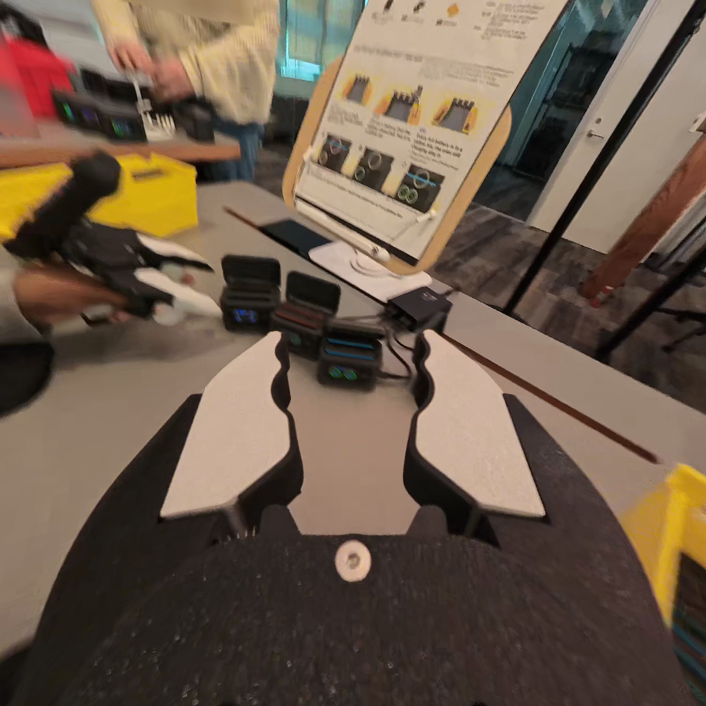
closer one (the black power adapter at column 420, row 305, the person at column 214, row 57): The black power adapter
estimated depth of the white stand at column 401, row 133: 414 mm
the spot at column 337, row 195 vs the spot at column 506, row 470 closest: The spot at column 506, row 470
viewer distance to the spot at column 662, row 288: 1421 mm
z offset the spot at column 455, row 266 from the spot at column 524, row 397: 1866 mm
measured distance the black power adapter at column 420, row 305 to the person at column 214, row 57: 873 mm
the spot at column 19, row 626 to the white stand at column 401, row 133 dist: 602 mm
